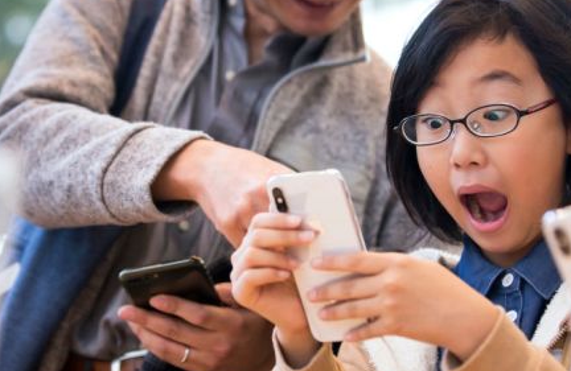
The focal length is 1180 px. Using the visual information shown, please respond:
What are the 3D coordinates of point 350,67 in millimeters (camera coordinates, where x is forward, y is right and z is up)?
(2043, 114, 204)

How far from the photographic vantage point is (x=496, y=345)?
43.5 inches

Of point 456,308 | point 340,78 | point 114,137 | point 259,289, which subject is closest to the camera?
point 456,308

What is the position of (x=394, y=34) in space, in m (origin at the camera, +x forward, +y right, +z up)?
(4.13, 0.38, 0.53)

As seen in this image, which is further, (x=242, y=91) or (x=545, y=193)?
(x=242, y=91)

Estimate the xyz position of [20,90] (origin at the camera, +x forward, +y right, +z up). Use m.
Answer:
(1.88, -0.42, 0.15)

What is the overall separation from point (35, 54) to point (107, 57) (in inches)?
4.6

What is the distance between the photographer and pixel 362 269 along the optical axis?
1162mm

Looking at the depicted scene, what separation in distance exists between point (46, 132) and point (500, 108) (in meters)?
0.69

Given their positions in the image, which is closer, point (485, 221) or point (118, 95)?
point (485, 221)

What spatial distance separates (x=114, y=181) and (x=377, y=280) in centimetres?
61

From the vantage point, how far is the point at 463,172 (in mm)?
1503

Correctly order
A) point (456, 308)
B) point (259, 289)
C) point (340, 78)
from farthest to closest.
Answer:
point (340, 78)
point (259, 289)
point (456, 308)

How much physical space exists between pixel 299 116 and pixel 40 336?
21.2 inches

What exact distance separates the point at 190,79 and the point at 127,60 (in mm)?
125

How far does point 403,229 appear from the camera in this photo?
191cm

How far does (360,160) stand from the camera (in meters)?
1.93

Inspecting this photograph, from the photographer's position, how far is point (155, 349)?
164 centimetres

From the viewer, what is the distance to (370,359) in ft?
5.14

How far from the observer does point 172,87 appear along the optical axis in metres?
1.93

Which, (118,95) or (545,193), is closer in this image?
(545,193)

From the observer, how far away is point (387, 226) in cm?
193

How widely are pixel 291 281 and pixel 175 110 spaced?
621mm
